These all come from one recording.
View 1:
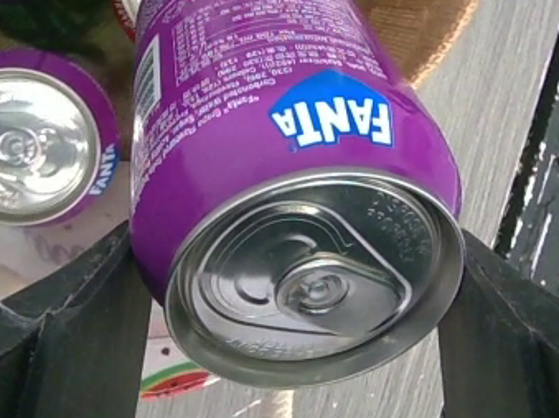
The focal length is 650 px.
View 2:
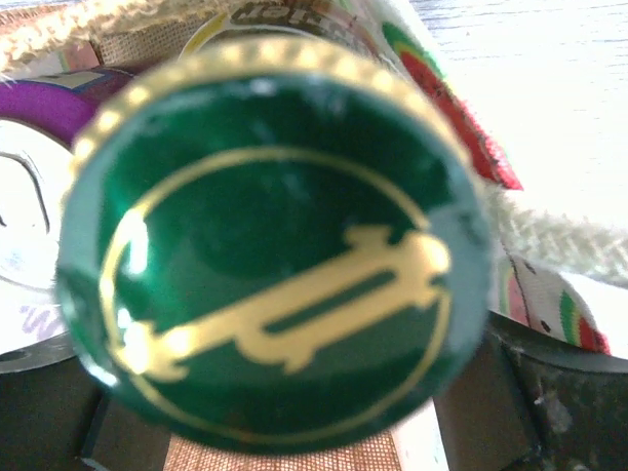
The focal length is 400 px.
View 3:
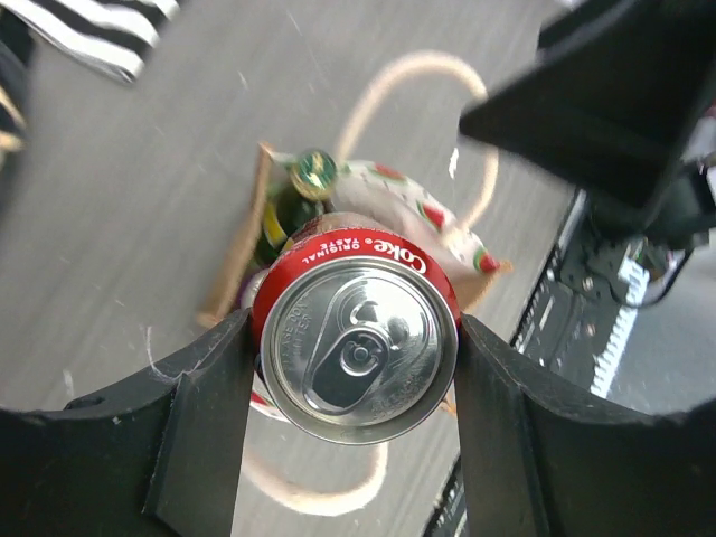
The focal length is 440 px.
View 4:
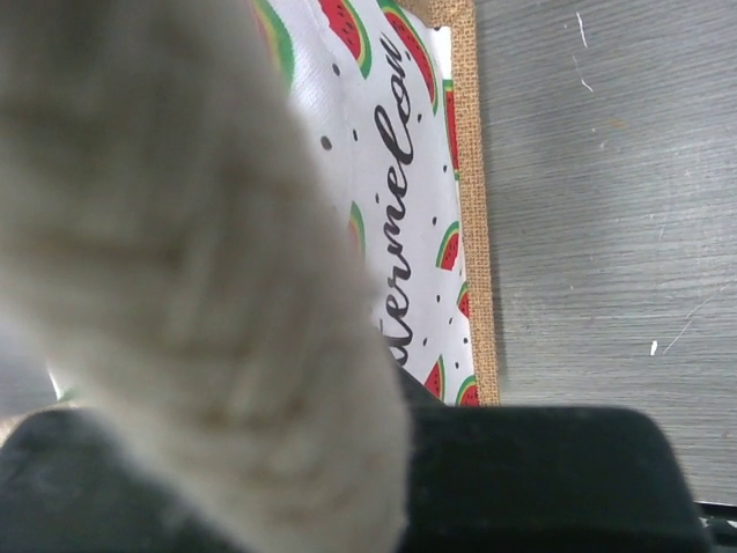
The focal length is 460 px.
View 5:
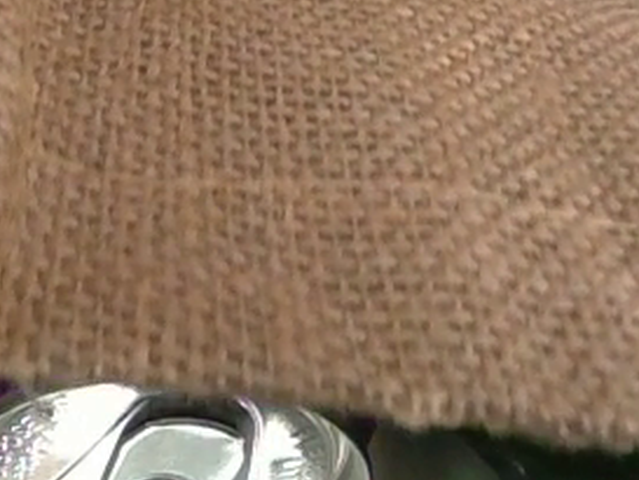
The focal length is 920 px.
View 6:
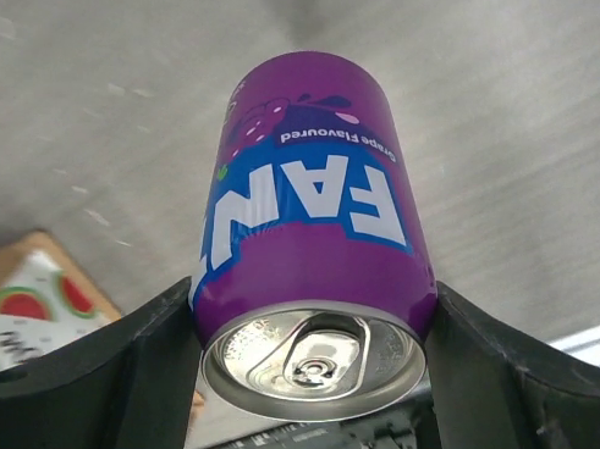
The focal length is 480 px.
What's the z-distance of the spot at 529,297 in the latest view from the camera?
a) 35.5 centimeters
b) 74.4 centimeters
a

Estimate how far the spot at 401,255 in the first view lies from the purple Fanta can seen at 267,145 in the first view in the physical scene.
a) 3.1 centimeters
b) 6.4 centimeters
a

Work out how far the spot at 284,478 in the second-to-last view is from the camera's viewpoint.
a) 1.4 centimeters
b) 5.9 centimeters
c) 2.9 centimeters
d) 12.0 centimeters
d

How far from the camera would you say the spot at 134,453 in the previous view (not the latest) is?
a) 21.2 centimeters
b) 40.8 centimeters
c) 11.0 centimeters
c

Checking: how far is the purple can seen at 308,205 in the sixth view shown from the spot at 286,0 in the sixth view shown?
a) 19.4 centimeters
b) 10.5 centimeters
a

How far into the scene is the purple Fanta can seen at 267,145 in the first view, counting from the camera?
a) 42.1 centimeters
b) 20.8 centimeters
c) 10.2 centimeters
c

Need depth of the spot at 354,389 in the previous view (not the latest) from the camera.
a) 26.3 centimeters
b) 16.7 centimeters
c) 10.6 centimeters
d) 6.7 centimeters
d

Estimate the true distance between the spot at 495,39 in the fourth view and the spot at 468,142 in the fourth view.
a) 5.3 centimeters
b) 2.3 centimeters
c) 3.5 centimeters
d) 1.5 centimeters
a

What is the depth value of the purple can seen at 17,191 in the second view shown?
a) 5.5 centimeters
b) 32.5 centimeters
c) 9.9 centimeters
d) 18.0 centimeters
c

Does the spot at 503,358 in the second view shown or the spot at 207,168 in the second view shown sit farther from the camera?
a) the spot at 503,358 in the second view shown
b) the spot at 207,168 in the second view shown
a

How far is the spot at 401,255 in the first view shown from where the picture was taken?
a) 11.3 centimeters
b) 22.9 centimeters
a

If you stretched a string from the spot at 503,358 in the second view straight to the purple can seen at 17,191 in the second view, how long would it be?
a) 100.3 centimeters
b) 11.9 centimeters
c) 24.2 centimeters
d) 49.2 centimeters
b

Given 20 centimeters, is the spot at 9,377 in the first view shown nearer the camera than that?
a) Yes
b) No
a

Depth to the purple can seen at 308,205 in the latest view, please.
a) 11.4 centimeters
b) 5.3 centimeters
a

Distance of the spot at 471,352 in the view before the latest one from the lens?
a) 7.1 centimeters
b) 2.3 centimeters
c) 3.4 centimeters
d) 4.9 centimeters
a

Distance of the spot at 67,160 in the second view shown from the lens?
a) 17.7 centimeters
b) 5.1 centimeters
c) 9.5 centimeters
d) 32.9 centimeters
c

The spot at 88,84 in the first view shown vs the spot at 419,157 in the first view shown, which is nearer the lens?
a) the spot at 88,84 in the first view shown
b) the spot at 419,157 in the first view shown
b

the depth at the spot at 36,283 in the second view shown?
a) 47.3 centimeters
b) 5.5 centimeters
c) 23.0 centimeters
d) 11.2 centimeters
d

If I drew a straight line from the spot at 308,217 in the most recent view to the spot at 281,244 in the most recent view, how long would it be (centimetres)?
0.9 centimeters

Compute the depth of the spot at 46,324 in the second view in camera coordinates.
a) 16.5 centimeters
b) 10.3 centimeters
a

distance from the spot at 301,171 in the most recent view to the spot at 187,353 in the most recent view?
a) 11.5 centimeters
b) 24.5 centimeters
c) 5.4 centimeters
c

